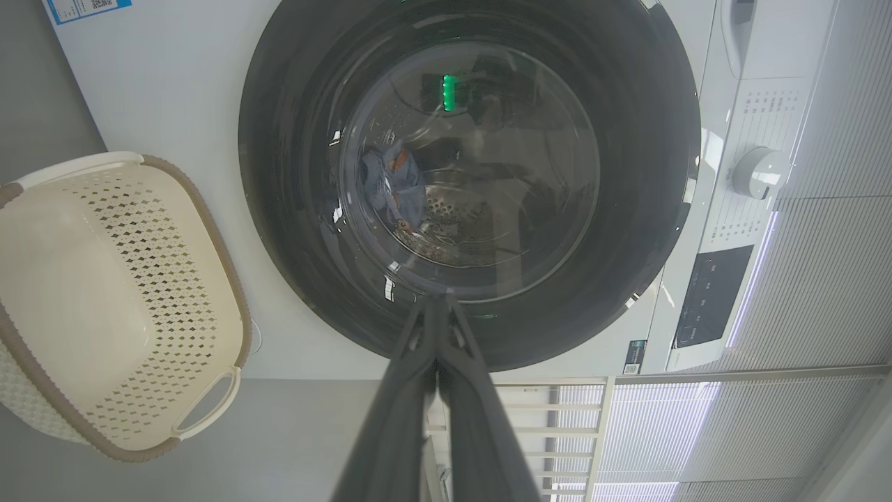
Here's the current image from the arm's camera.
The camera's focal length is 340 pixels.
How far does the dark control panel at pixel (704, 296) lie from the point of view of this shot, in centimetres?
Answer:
45.7 cm
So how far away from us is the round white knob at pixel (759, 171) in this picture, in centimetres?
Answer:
36.9 cm
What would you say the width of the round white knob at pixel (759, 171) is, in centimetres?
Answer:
5.9 cm
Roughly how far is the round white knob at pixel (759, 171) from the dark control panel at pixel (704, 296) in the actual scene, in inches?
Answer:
6.8 in
